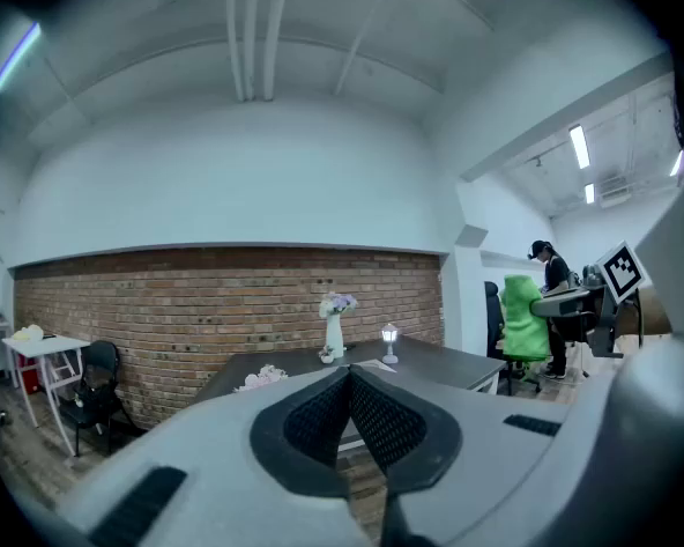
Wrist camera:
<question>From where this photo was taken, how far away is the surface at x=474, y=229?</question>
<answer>130 cm.</answer>
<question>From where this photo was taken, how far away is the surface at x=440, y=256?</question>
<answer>151 cm.</answer>
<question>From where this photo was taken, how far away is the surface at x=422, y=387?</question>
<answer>8 cm.</answer>
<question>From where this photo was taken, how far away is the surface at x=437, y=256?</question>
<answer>153 cm.</answer>
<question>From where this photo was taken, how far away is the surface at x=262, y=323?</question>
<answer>102 cm.</answer>
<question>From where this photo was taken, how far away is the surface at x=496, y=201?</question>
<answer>187 cm.</answer>
